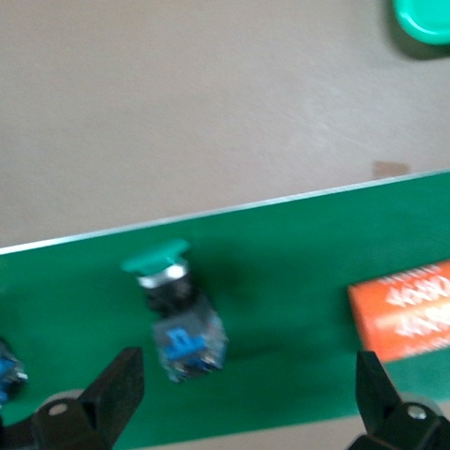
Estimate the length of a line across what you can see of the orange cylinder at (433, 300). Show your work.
Actual size ~ 4.7 cm
Opposite edges: (425, 266), (445, 347)
Size in pixels = sqrt((445 - 425)**2 + (347 - 266)**2) = 83 px
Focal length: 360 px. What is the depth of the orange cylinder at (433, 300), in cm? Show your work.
Distance = focal length * actual size / size in pixels = 360 * 4.7 / 83 = 20.4 cm
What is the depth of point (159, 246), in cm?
22.6
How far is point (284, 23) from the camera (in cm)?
28.2
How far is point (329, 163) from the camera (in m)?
0.292
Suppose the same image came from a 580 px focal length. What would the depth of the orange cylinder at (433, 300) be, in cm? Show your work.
Distance = focal length * actual size / size in pixels = 580 * 4.7 / 83 = 32.8 cm
